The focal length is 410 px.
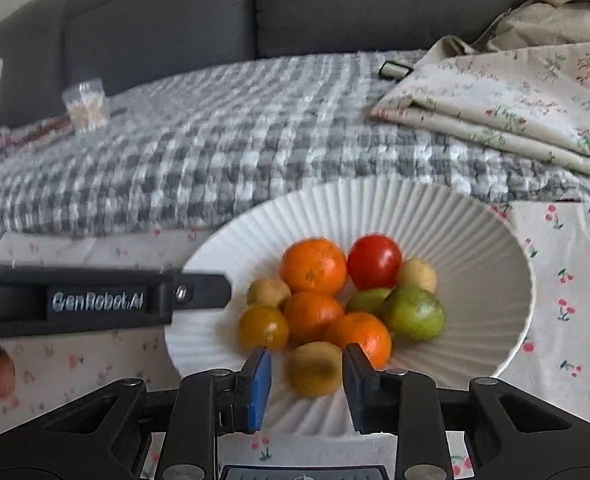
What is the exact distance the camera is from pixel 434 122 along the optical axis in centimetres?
33.8

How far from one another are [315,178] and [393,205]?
7.9 cm

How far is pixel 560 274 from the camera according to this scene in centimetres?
24.0

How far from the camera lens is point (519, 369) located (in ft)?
0.639

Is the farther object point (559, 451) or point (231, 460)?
point (231, 460)

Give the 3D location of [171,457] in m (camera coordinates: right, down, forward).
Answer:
(-0.021, 0.036, 0.060)

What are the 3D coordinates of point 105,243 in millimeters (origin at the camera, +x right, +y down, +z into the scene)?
(-200, 2, 405)

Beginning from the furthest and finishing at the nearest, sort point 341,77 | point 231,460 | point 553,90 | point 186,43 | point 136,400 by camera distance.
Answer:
point 186,43 → point 341,77 → point 553,90 → point 231,460 → point 136,400

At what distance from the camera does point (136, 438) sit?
7.4 centimetres

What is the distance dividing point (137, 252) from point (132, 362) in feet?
0.468

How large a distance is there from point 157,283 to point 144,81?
2.950 feet

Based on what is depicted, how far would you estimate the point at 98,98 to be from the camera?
1.975 feet

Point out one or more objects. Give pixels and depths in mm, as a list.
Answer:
- white ribbed bowl (487, 293): 210 mm
- brownish-yellow fruit (312, 368): 182 mm

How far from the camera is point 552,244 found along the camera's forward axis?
253 mm

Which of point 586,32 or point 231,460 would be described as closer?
point 231,460

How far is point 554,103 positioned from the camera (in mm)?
354

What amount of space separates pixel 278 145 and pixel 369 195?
4.51 inches

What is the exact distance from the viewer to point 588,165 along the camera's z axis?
27.4 centimetres
